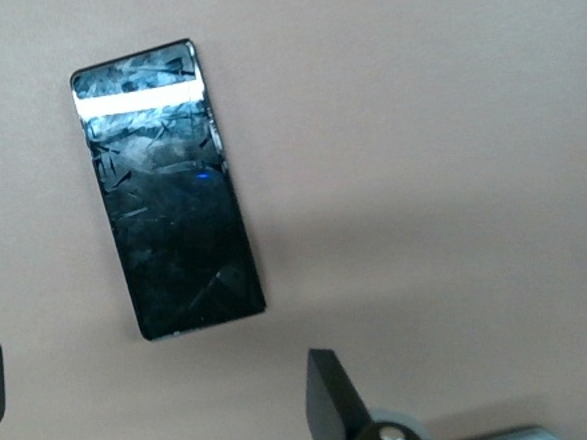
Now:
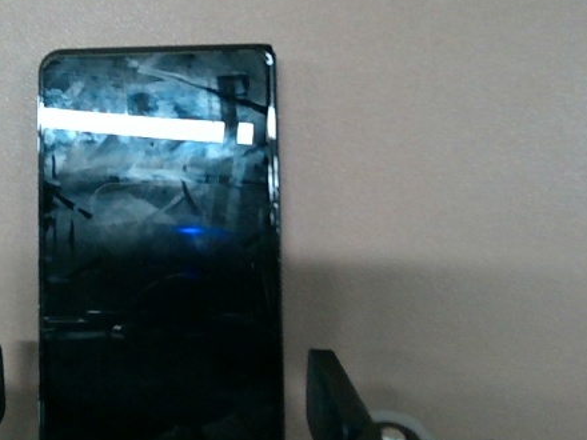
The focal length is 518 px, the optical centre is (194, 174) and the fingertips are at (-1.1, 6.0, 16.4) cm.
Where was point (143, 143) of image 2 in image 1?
[136, 111]
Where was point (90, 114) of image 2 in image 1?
[103, 97]
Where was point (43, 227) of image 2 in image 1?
[96, 166]
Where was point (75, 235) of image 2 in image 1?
[114, 164]
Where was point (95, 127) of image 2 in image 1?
[108, 111]
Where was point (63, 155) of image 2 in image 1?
[96, 125]
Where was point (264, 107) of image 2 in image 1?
[193, 73]
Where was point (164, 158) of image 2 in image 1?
[149, 114]
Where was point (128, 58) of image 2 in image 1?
[115, 65]
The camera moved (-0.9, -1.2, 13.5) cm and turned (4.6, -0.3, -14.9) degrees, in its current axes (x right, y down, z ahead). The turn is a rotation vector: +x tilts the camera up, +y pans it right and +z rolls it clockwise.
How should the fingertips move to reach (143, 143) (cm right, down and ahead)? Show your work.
Match in image 1: (136, 111)
Lens distortion: small
Corrected for the turn = (136, 111) rotated by (-4.6, 0.3, 14.9) degrees = (152, 140)
Disparity in x = 152 − 143 = 9 px, too small to triangulate
Depth by eye ≈ 15.4 cm
Right of the camera = (x − centre x) × depth / focal length = (143 − 194) × 15.4 / 518 = -1.5 cm
Down from the camera = (y − centre y) × depth / focal length = (143 − 174) × 15.4 / 518 = -0.9 cm
Offset = (right, down, depth) − fingertips = (-1.5, -0.9, 15.4) − (-1.1, 6.0, 16.4) = (-0.4, -6.9, -1.0) cm
Would closing now pinch that exact spot? no
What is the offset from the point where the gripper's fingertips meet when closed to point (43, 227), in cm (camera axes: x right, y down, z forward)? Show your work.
Match in image 1: (96, 166)
Lens distortion: small
Corrected for the turn = (96, 166) rotated by (-4.6, 0.3, 14.9) degrees = (99, 183)
Disparity in x = 99 − 43 = 56 px
Pixels from centre = 99 − 194 = -95 px
Depth = (focal length × move right − pixels from centre × move ahead) / disparity = (518 × (-0.9) − (-95) × 13.5) / 56 = (-466.2 − (-1282.5)) / 56 = 816.3 / 56 = 14.6 cm
Right of the camera = (x − centre x) × depth / focal length = (43 − 194) × 14.6 / 518 = -4.3 cm
Down from the camera = (y − centre y) × depth / focal length = (227 − 174) × 14.6 / 518 = 1.5 cm
Offset = (right, down, depth) − fingertips = (-4.3, 1.5, 14.6) − (-1.1, 6.0, 16.4) = (-3.2, -4.5, -1.8) cm
Would closing now pinch that exact spot? no
